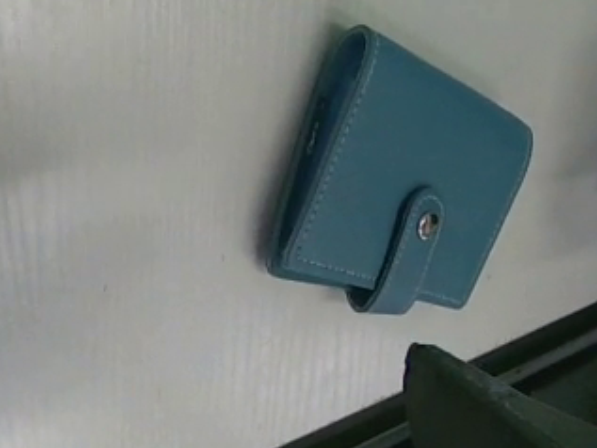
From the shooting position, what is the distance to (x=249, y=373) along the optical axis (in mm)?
248

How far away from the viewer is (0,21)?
15.7 cm

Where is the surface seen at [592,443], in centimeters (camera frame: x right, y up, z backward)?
(3.7, -2.8, -9.7)

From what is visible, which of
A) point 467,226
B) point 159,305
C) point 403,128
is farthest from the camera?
point 467,226

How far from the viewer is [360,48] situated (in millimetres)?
220

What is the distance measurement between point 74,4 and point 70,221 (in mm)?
52

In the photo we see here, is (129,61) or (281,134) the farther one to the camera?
(281,134)

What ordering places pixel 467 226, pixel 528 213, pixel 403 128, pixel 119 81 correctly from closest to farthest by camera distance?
pixel 119 81 → pixel 403 128 → pixel 467 226 → pixel 528 213

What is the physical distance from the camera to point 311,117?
0.23m

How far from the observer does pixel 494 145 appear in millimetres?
272

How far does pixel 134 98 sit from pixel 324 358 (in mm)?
129

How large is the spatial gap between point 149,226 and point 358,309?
0.09 metres

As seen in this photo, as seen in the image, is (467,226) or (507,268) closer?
(467,226)

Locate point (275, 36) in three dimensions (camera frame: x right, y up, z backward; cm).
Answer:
(-0.7, 5.2, -21.3)

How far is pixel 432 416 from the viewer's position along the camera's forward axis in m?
0.14

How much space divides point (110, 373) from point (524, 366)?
250 millimetres

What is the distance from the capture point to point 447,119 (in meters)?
0.25

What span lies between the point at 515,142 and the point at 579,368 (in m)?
0.20

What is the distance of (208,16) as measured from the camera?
0.20 m

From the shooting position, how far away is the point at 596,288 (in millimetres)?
421

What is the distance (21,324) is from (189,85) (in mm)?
76

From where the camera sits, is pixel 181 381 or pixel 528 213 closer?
pixel 181 381

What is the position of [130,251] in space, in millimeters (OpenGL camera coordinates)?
(-46, -8, -199)
